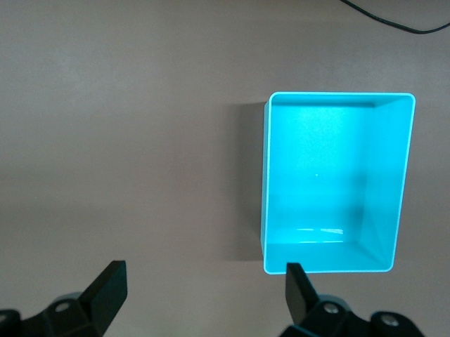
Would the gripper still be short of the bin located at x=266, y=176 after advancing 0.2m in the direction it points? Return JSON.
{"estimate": true}
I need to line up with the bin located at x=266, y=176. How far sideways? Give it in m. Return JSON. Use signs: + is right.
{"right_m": 0.082}
